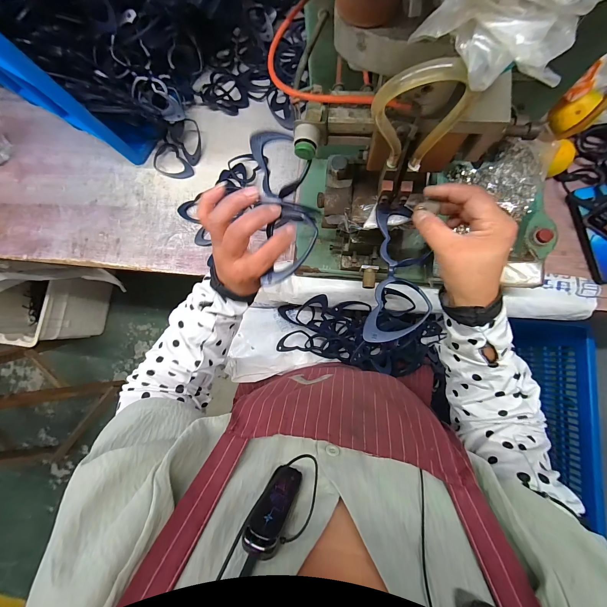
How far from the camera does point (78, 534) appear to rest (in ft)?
0.59

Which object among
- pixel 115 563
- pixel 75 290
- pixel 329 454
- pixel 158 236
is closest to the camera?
pixel 115 563

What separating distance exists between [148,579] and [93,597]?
2.7cm

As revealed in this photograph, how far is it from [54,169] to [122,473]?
653 mm

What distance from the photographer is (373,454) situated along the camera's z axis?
9.96 inches

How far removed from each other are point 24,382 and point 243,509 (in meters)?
1.65

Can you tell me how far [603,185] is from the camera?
1.464ft

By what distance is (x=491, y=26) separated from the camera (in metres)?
0.12

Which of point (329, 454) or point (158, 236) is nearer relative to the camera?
point (329, 454)

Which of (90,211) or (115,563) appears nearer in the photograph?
(115,563)

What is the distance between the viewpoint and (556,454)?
79.6 cm

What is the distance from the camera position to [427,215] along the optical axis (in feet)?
0.87

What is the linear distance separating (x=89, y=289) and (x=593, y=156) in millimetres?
1540

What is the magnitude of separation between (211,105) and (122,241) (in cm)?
31.3

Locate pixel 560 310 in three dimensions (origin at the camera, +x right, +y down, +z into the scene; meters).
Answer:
(0.420, 0.012, 0.451)

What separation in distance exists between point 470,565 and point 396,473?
69mm

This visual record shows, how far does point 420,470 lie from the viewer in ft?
0.79

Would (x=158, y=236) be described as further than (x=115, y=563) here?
Yes

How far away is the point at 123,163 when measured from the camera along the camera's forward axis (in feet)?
1.80

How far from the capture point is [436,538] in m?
0.20

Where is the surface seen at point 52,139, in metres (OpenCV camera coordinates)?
(-0.521, -0.341, 0.572)

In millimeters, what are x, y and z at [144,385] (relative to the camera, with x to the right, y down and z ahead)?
(-190, 98, 330)

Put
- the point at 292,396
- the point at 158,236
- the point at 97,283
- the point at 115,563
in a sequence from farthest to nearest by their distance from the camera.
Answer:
the point at 97,283
the point at 158,236
the point at 292,396
the point at 115,563
